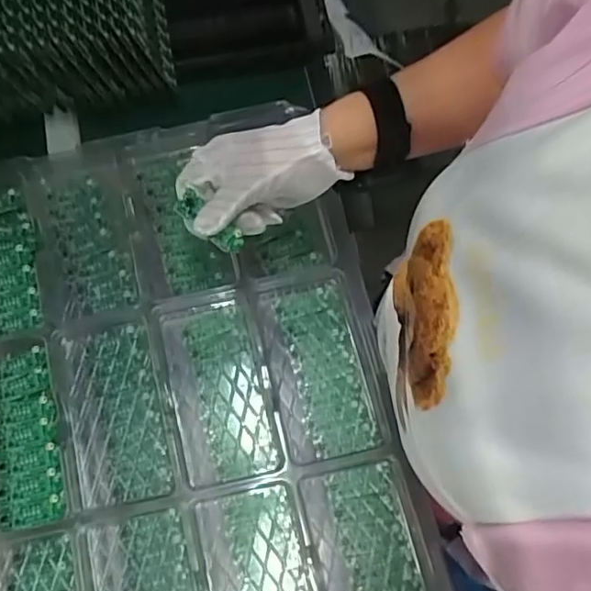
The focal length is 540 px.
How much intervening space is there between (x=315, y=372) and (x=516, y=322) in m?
0.283

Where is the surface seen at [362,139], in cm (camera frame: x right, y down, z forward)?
(4.8, -11.3, 42.9)

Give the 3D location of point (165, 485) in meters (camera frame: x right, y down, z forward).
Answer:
(-0.116, 0.169, 0.460)

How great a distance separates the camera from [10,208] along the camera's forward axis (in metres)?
0.548

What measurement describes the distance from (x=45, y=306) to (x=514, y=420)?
0.433m

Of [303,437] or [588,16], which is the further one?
[303,437]

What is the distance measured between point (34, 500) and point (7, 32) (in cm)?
48.0

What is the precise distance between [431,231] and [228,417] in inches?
10.61

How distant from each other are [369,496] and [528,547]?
0.828ft

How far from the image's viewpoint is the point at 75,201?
0.570 meters

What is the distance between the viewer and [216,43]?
770mm

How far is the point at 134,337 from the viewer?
0.516 meters

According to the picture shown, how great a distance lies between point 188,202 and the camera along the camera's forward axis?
426 mm

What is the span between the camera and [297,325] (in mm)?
534

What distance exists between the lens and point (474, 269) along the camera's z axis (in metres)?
0.271

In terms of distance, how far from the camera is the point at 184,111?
741 mm

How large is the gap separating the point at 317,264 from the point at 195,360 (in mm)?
156

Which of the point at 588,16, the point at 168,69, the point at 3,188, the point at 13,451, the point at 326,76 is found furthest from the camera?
the point at 326,76

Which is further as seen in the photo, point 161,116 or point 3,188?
point 161,116

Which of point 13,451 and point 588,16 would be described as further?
point 13,451

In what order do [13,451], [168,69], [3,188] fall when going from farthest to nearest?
[168,69]
[3,188]
[13,451]

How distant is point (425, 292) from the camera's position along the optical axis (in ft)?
0.978

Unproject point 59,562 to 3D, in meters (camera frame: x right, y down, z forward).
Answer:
(-0.205, 0.232, 0.431)
